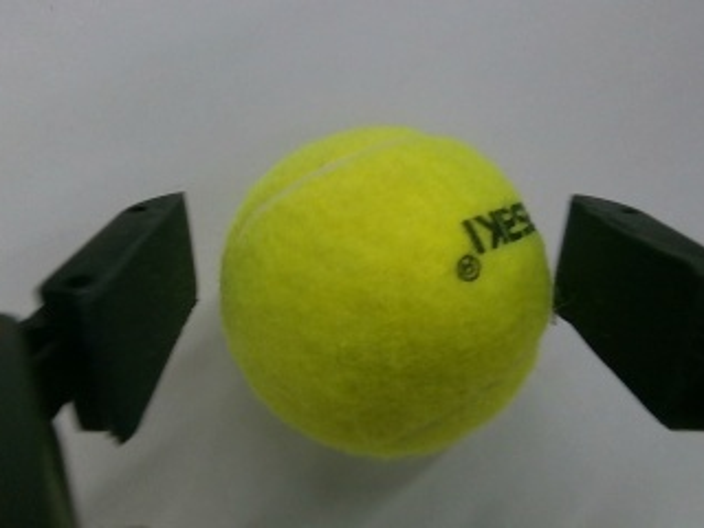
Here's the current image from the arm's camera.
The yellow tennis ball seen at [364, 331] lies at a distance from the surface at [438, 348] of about 1.1 centimeters.
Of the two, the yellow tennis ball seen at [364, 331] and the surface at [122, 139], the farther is the surface at [122, 139].
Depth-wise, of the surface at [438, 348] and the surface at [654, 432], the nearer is the surface at [438, 348].
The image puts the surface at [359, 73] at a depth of 15.6 centimeters.
